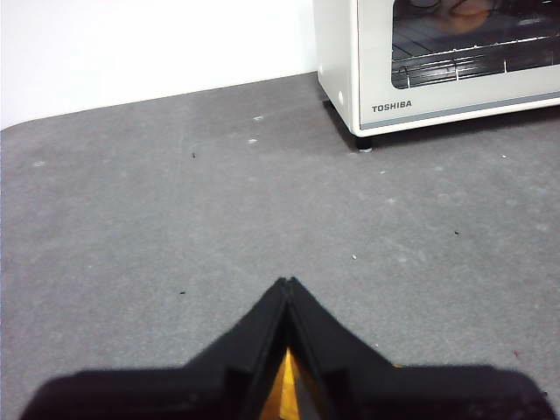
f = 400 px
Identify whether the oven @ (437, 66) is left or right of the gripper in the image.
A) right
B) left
A
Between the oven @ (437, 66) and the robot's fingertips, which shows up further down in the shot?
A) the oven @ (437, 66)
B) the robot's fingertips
B
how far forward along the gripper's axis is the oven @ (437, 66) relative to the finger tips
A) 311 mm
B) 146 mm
A
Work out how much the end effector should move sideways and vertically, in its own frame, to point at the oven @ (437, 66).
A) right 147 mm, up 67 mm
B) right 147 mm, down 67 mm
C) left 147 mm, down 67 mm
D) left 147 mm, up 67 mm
A
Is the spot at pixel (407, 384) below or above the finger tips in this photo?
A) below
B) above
A
